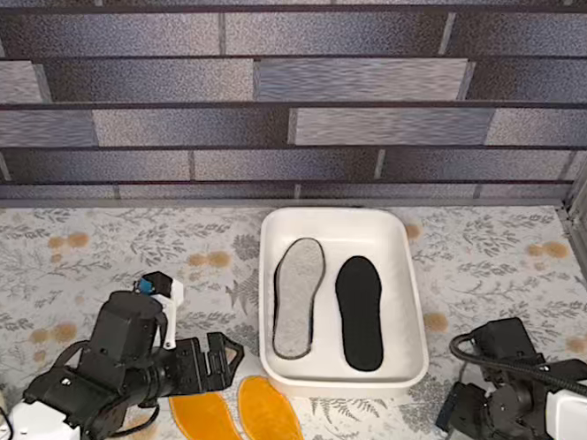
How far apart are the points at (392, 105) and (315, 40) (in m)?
0.19
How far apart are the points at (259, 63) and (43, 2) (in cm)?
34.5
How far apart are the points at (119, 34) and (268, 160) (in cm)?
35.4
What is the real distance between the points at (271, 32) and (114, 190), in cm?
44.3
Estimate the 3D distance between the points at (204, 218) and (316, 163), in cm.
23.5
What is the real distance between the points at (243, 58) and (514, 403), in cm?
67.6
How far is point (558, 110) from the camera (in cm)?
112.8
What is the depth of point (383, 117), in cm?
113.6
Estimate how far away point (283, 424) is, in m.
0.94
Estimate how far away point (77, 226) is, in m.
1.21
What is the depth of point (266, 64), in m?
1.05
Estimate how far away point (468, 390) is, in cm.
82.9
